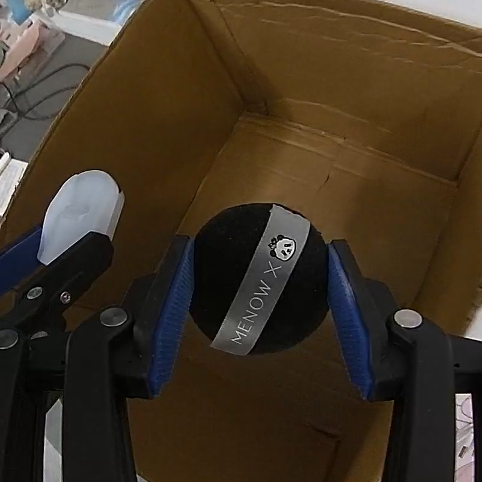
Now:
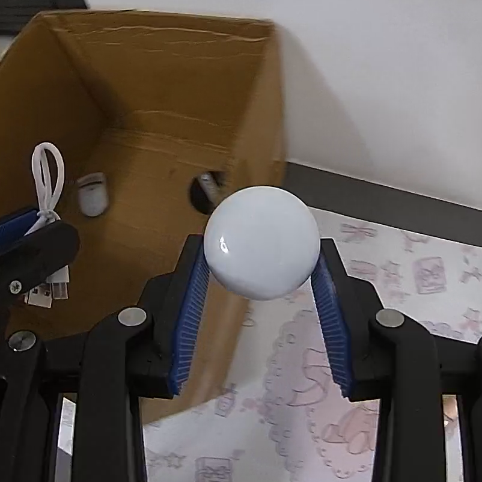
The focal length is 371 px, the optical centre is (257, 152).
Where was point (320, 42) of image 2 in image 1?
out of view
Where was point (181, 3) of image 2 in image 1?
out of view
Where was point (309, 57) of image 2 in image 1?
out of view
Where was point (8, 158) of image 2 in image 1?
[125, 158]
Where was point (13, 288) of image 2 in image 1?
on the gripper
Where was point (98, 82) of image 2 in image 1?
[243, 62]
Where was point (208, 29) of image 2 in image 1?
[424, 29]
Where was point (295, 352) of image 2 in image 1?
hidden
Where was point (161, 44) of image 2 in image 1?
[346, 34]
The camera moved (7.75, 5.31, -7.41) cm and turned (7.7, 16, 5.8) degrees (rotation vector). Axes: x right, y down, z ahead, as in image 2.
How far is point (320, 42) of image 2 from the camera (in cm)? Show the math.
In image 1: out of view, so can't triangulate
Estimated depth ≈ 28.9 cm
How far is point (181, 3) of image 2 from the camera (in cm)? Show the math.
In image 1: out of view, so can't triangulate
Estimated depth ≈ 29.9 cm
